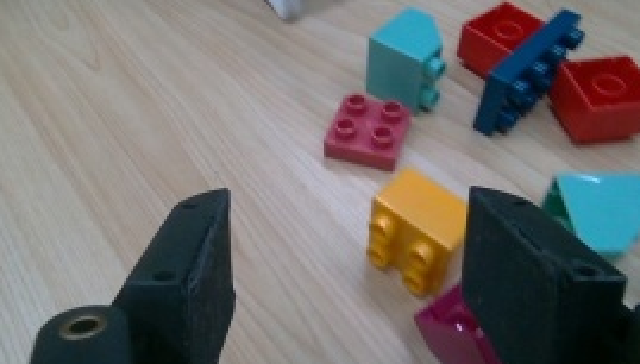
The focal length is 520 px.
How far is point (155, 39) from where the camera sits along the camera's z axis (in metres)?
0.287

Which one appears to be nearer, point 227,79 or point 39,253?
point 39,253

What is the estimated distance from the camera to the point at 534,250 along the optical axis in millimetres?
79

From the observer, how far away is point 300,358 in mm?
171

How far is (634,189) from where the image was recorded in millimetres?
172

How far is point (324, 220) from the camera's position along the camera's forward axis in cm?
20.6

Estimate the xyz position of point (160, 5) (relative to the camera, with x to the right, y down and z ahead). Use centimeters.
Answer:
(-9.6, -10.6, 31.0)

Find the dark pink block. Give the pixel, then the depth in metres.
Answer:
(465,353), 0.153 metres

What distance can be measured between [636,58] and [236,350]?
0.241m

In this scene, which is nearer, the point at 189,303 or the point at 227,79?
the point at 189,303

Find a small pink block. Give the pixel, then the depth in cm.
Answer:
[369,129], 22.5 cm

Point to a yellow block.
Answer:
[417,229]

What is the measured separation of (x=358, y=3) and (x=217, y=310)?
25.4cm

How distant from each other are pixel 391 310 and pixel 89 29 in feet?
0.779

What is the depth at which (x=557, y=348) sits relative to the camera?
74mm

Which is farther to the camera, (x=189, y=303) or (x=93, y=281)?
(x=93, y=281)

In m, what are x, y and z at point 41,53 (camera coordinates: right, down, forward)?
(-0.155, -0.072, 0.284)

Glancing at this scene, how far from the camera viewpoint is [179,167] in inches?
8.90

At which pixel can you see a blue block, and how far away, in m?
(526,72), 0.218 m

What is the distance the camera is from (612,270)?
72mm

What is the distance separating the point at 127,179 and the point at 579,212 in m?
0.176
